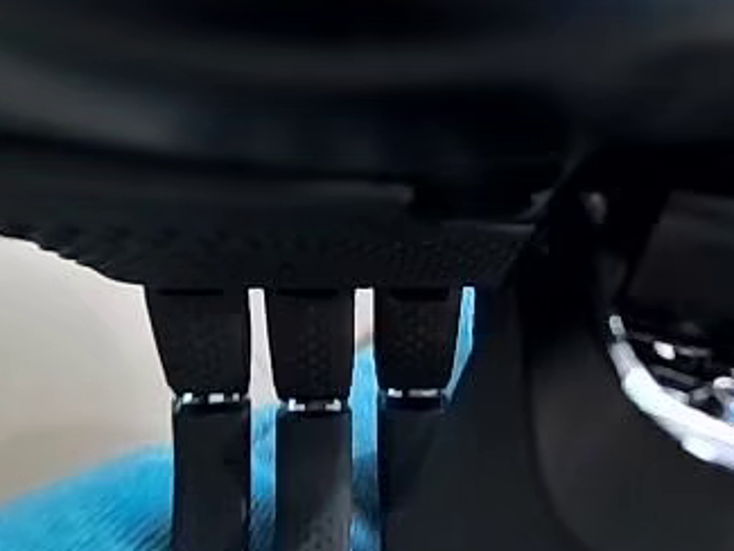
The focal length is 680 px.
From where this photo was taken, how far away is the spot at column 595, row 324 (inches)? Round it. 2
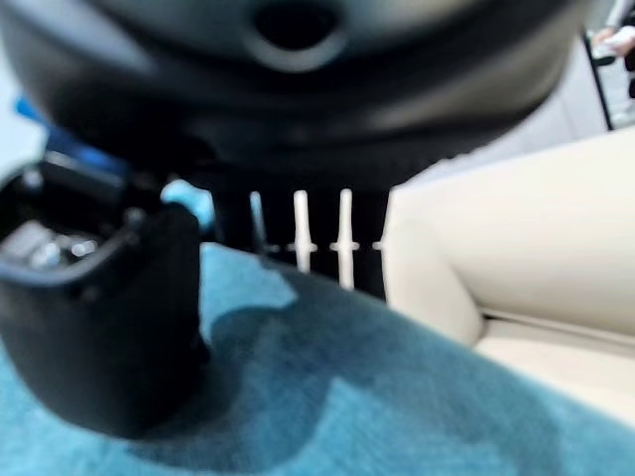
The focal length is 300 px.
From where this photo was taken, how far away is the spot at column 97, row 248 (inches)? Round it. 2
